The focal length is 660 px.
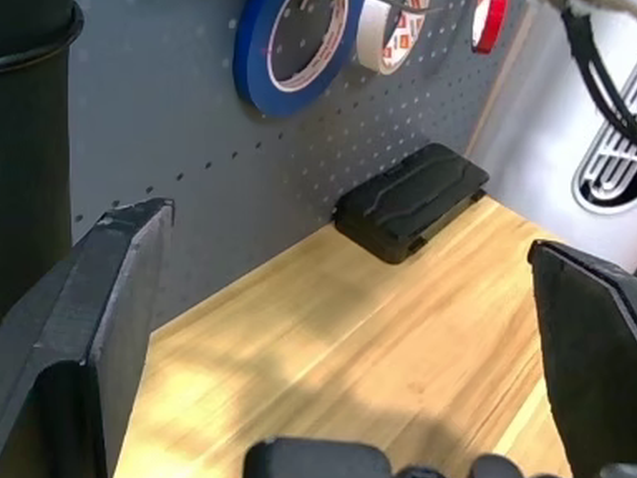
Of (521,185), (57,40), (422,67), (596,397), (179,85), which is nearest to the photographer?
(596,397)

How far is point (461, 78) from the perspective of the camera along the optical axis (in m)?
0.731

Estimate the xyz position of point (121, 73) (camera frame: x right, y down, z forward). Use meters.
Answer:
(-0.101, -0.085, 0.329)

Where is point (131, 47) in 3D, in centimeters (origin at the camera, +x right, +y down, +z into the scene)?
(-9.5, -9.7, 32.4)

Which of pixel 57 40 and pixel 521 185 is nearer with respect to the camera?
pixel 57 40

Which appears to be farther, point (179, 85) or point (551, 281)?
point (179, 85)

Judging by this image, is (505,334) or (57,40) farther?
(505,334)

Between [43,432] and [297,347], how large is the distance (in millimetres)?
445

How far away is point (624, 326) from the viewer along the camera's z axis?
0.312 feet

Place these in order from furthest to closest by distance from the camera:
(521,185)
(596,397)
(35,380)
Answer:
(521,185) → (596,397) → (35,380)

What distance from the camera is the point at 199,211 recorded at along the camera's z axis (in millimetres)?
452

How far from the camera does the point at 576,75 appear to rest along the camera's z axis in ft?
3.061

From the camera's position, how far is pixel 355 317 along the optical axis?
0.558 metres

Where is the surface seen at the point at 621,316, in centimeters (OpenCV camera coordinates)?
(4.4, 1.1, 9.6)

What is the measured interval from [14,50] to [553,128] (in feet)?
3.122

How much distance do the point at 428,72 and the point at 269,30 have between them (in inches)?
11.63

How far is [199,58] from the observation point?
36.7 centimetres

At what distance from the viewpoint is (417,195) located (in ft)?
2.192

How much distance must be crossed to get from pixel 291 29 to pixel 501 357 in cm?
32.5

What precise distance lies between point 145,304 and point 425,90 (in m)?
0.592

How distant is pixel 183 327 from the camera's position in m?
0.511

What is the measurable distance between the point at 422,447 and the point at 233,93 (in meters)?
0.277

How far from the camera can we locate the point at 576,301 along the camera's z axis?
10.9 centimetres
